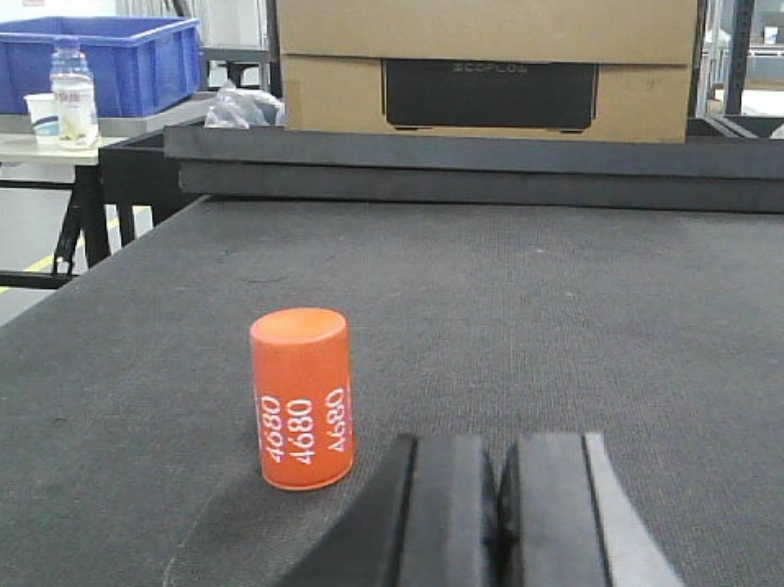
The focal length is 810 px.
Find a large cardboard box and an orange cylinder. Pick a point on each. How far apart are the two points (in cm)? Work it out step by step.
Large cardboard box: pixel (500, 35), depth ≈ 88.4 cm
Orange cylinder: pixel (300, 345), depth ≈ 37.3 cm
Offset in the image plane ≈ 30.1 cm
Depth offset = 88.4 - 37.3 = 51.1 cm
Straight-line distance = sqrt(offset in the image plane^2 + depth offset^2) = sqrt(30.1^2 + 51.1^2) = 59.3 cm
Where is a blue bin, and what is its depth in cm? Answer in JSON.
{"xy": [144, 59], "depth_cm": 151.7}
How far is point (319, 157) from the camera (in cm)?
90.1
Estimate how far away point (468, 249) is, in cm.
76.8
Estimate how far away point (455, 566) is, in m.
0.083
